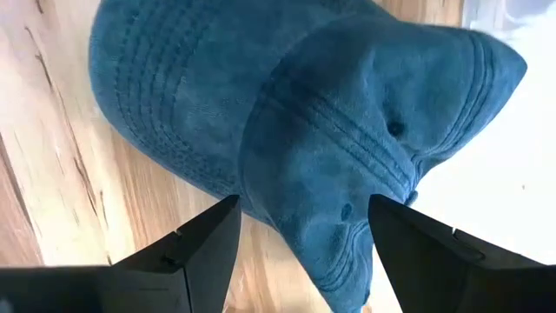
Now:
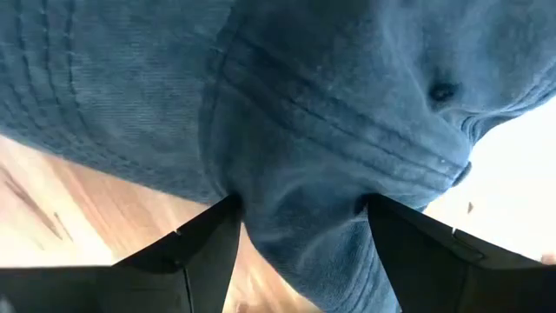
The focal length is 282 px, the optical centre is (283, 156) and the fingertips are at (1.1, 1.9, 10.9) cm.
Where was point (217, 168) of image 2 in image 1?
[250, 157]
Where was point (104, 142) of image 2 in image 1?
[178, 129]
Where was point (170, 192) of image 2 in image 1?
[202, 182]
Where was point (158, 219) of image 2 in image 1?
[181, 208]
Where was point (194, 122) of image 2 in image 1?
[243, 122]
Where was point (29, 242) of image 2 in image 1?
[68, 214]
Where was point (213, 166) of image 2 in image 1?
[247, 156]
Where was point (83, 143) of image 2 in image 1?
[163, 129]
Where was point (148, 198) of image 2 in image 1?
[179, 188]
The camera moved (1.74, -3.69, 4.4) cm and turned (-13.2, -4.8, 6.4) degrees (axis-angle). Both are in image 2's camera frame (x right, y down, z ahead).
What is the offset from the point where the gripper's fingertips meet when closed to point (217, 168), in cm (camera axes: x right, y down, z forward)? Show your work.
In image 1: (250, 157)
Lens distortion: small
Without the rotation = (250, 157) rotated by (13.2, 4.8, -6.4) degrees = (270, 94)
Disparity in y = 94 - 168 = -74 px
Pixels from centre = 94 - 156 = -62 px
Depth = (focal length × move down - pixels from centre × move ahead) / disparity = (282 × (-3.69) - (-62) × 4.4) / (-74) = (-1040.58 - (-272.8)) / (-74) = -767.78 / (-74) = 10.4 cm
Right of the camera = (x - centre x) × depth / focal length = (217 - 283) × 10.4 / 282 = -2.4 cm
Down from the camera = (y - centre y) × depth / focal length = (168 - 156) × 10.4 / 282 = 0.4 cm
Offset = (right, down, depth) - fingertips = (-2.4, 0.4, 10.4) - (1.1, 1.9, 10.9) = (-3.5, -1.5, -0.5) cm
Would closing now pinch that exact spot? maybe
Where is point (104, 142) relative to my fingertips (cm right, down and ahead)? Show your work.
In image 1: (178, 129)
Lens distortion: small
Without the rotation = (178, 129) rotated by (13.2, 4.8, -6.4) degrees = (194, 74)
Disparity in x = 194 - 104 = 90 px
Pixels from centre = 194 - 283 = -89 px
Depth = (focal length × move right - pixels from centre × move ahead) / disparity = (282 × 1.74 - (-89) × 4.4) / 90 = (490.68 - (-391.6)) / 90 = 882.28 / 90 = 9.8 cm
Right of the camera = (x - centre x) × depth / focal length = (104 - 283) × 9.8 / 282 = -6.2 cm
Down from the camera = (y - centre y) × depth / focal length = (142 - 156) × 9.8 / 282 = -0.5 cm
Offset = (right, down, depth) - fingertips = (-6.2, -0.5, 9.8) - (1.1, 1.9, 10.9) = (-7.3, -2.4, -1.1) cm
Would closing now pinch that exact spot? no
